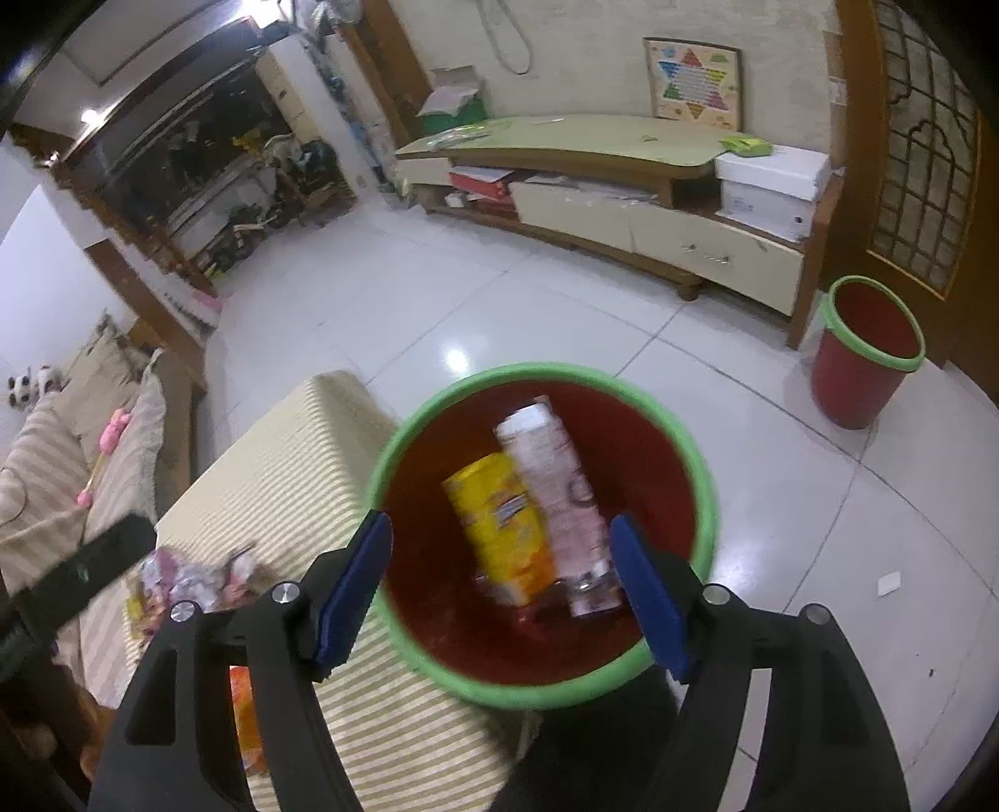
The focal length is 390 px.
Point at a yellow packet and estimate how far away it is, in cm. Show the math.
Pixel: (500, 525)
Edges: (473, 546), (543, 514)
Span in the image = √((543 − 473)² + (546 − 514)²) = 77 px
Real span ≈ 6.6 cm
Distance = focal length × real span / span in the image = 390 × 6.6 / 77 = 33.4 cm
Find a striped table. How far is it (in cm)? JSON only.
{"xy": [288, 463], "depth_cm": 37.4}
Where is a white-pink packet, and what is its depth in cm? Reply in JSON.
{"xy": [562, 488], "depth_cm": 31.1}
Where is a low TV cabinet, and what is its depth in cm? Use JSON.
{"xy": [625, 188], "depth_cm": 84.4}
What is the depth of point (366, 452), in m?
0.443
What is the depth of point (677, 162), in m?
0.624
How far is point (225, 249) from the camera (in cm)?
310.8
